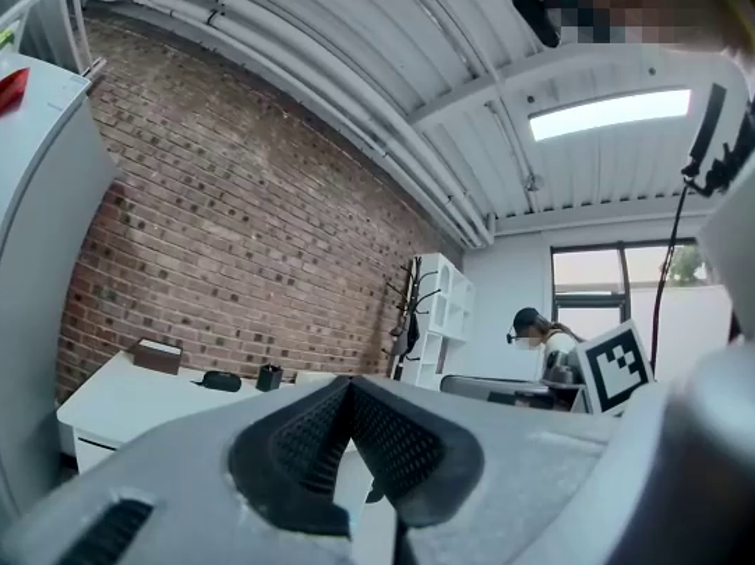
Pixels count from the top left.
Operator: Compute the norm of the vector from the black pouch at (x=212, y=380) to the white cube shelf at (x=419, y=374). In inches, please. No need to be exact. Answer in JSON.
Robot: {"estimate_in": 55}
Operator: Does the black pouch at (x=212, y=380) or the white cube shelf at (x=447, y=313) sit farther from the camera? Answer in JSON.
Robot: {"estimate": "white cube shelf"}
